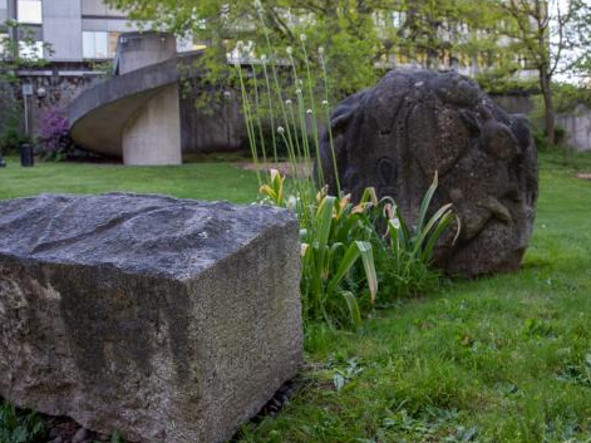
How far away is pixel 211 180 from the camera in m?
13.2

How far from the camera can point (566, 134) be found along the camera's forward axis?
24630 millimetres

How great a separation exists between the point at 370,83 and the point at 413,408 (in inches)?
454

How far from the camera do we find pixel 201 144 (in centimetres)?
2118

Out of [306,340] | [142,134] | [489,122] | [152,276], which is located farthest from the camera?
[142,134]

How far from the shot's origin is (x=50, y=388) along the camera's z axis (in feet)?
8.03

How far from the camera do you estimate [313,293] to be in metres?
3.67

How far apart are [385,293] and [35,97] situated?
2015cm

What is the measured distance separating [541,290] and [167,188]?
8.17m

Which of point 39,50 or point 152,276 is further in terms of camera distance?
point 39,50

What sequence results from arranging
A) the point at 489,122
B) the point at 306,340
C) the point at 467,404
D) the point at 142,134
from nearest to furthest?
the point at 467,404
the point at 306,340
the point at 489,122
the point at 142,134

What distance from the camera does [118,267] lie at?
215cm

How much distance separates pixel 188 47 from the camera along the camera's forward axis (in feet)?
106

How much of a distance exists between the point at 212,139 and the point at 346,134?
1659 centimetres

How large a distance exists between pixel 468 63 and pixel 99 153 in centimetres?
1132

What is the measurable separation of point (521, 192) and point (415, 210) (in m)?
0.77

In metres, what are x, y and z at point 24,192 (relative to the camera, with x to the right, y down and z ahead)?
(-4.36, -0.46, 10.71)

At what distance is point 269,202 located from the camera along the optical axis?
4376mm

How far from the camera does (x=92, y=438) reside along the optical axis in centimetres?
240

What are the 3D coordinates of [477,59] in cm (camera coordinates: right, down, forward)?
(595, -529, 2186)

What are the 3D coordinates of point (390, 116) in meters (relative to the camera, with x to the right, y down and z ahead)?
(0.68, -0.76, 4.80)

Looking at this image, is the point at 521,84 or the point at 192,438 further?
the point at 521,84
